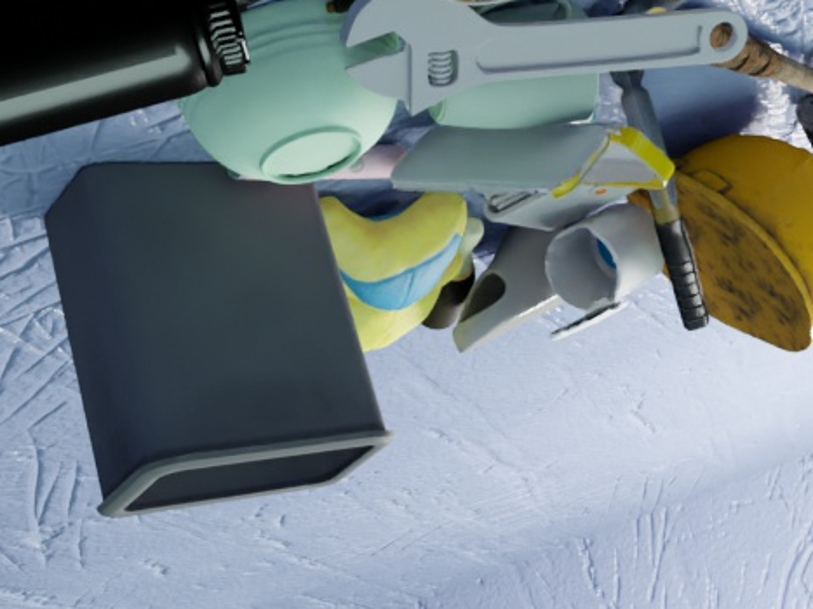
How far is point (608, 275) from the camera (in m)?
1.323
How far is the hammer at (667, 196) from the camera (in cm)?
129.2
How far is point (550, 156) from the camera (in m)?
1.105
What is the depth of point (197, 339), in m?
1.068
